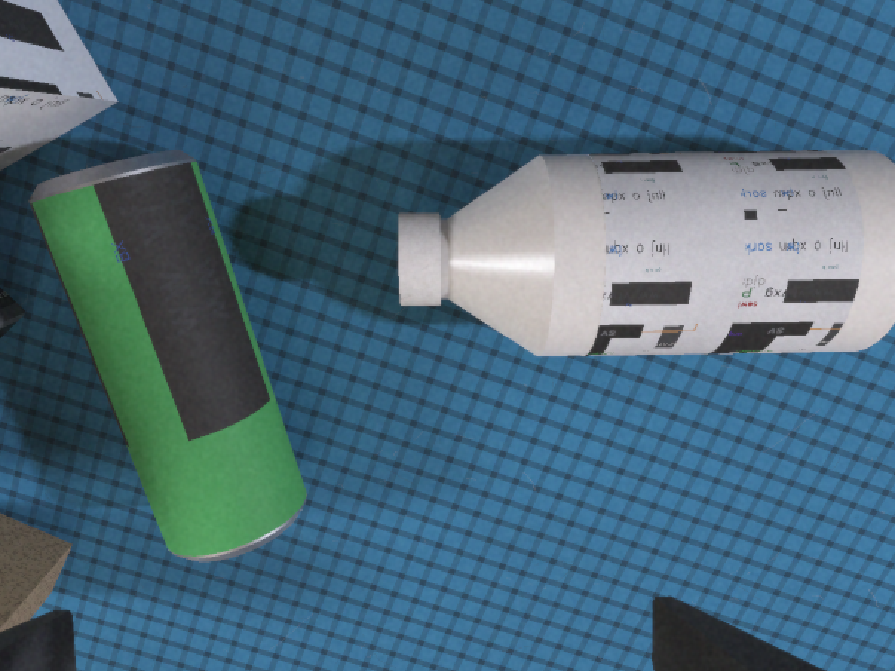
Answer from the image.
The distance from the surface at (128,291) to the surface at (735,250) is 7.0 inches.
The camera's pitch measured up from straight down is 15°.
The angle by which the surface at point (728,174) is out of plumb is 35°.
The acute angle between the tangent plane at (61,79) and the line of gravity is 0°.
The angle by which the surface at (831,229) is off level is 20°.
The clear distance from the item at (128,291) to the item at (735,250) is 2.1 inches.
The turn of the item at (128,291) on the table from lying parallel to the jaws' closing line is 76°.
